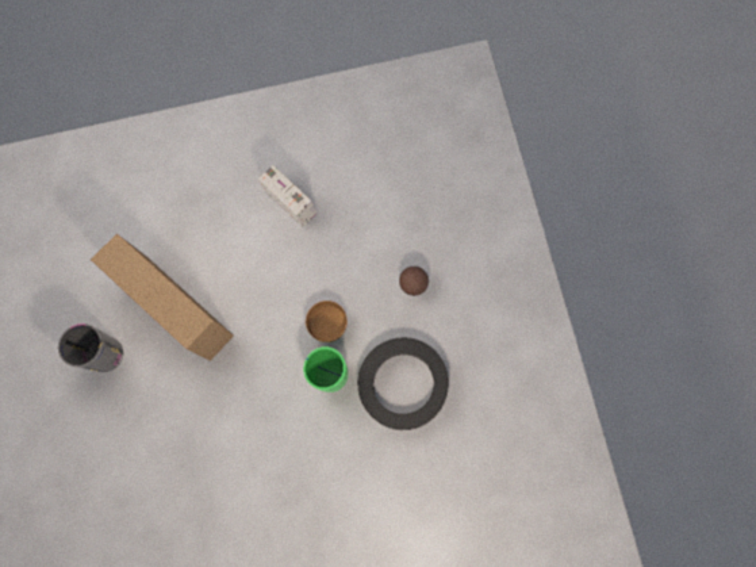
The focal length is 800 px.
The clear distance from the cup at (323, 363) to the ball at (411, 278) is 11.6 cm.
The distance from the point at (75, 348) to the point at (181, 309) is 16.9 cm.
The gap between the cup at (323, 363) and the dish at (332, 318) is 1.6 cm.
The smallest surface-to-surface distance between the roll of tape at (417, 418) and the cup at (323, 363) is 1.2 cm.
